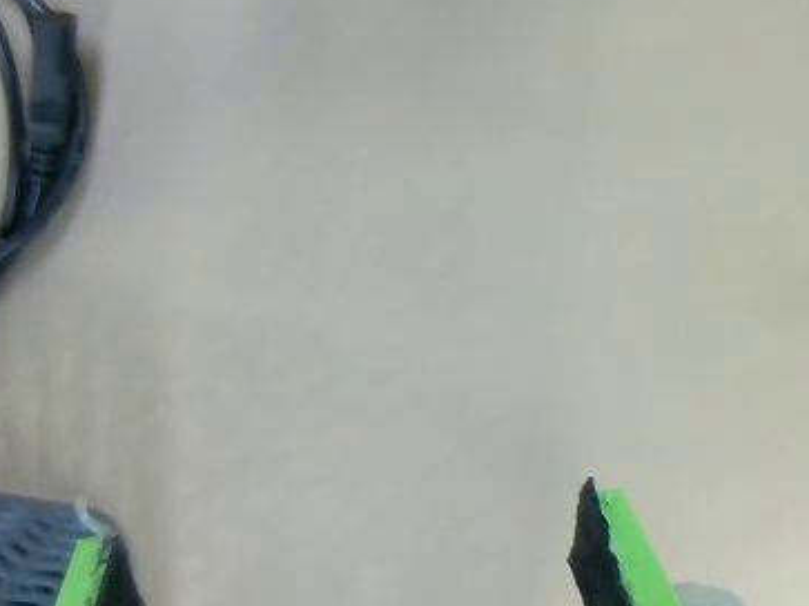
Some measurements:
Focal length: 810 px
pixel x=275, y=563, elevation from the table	0.000 meters
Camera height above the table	0.283 meters
